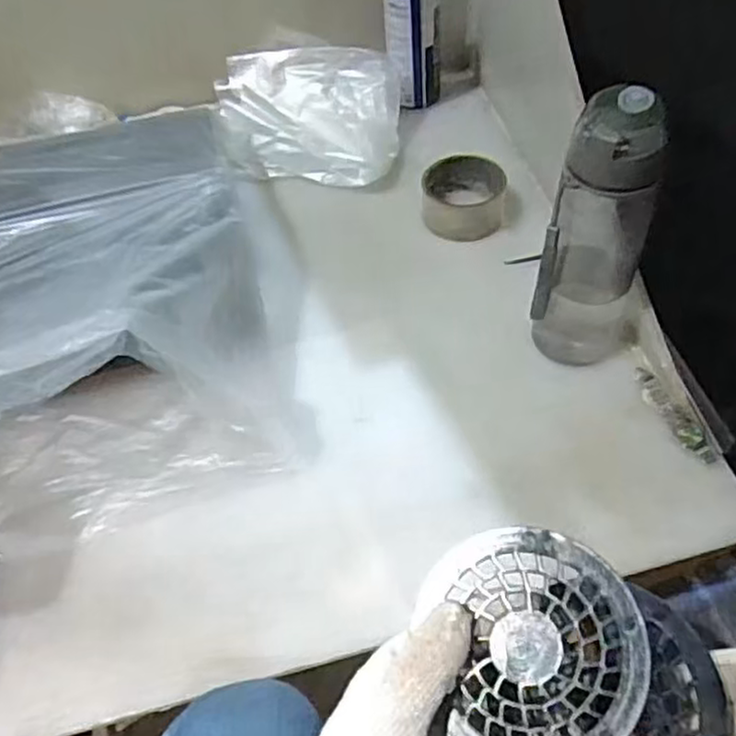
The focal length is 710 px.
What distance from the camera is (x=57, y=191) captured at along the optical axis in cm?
66.4

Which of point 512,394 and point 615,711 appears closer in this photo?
point 615,711

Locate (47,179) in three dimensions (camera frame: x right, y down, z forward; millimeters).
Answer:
(-307, -180, 676)

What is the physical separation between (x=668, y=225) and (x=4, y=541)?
2.274 ft

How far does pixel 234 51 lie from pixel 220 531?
0.59 m

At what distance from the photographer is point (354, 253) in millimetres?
754

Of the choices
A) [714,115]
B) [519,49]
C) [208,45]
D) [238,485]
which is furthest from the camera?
[208,45]

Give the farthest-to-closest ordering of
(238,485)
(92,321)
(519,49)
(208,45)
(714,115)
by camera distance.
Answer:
(208,45), (519,49), (714,115), (238,485), (92,321)

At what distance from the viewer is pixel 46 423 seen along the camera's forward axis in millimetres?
608

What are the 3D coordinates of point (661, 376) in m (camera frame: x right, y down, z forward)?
(0.252, 0.007, 0.606)

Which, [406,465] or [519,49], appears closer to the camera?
[406,465]

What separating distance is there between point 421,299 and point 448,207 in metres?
0.11

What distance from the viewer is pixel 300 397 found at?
633 millimetres

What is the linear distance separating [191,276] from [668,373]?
0.41 meters

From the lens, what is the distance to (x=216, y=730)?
43.0 cm

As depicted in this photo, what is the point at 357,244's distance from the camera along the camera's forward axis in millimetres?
760

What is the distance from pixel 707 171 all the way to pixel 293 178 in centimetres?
43.8

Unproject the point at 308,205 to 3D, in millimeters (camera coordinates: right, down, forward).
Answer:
(-67, -183, 797)

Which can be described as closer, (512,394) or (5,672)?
(5,672)

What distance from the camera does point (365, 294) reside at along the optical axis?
0.71 metres

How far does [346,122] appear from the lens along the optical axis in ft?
2.65

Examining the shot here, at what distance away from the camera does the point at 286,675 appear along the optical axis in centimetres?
49.1

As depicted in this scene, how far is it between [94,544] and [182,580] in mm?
78
